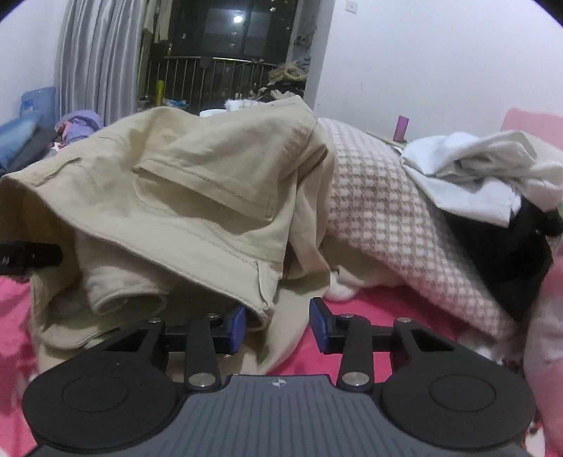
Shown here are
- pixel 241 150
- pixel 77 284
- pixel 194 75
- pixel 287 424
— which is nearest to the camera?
pixel 287 424

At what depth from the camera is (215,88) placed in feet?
8.752

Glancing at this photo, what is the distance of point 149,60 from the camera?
2.138 m

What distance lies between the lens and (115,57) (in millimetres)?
1002

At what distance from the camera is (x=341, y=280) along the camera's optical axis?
0.264m

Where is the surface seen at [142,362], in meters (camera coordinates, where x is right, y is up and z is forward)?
(-0.038, -0.033, 0.059)

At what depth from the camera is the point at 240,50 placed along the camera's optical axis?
251.4 centimetres

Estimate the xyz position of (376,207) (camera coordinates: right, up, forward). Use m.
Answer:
(0.096, 0.033, 0.248)

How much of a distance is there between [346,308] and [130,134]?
254 millimetres

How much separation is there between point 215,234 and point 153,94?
215.8 cm

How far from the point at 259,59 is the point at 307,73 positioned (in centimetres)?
141.7

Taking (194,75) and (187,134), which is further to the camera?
(194,75)

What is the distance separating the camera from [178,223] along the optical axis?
163mm

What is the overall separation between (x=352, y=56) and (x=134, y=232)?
1722 millimetres

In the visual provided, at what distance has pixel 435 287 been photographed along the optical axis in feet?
0.744

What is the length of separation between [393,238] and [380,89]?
1517mm

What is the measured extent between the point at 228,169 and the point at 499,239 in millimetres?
267

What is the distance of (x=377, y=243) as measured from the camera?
0.802 feet

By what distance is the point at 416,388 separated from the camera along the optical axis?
0.165ft

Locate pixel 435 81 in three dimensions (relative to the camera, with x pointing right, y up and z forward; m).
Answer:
(0.925, 0.950, 1.146)

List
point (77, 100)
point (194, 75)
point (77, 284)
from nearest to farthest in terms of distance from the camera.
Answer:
point (77, 284) → point (77, 100) → point (194, 75)

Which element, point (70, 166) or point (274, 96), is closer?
point (70, 166)
